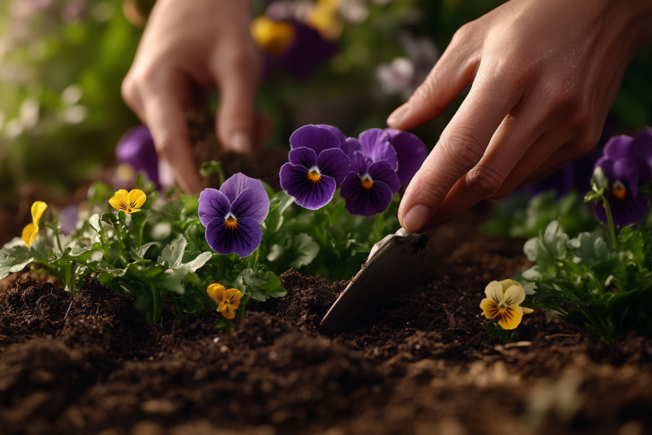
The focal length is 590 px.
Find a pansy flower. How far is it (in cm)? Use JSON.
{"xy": [234, 215], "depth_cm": 29.6}
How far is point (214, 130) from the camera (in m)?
0.472
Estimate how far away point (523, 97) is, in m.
0.308
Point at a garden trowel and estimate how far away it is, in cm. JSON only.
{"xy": [381, 277], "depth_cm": 30.0}
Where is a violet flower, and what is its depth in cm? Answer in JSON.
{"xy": [314, 166], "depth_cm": 30.5}
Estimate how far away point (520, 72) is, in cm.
29.9
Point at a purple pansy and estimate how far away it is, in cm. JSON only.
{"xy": [371, 174], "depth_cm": 31.8}
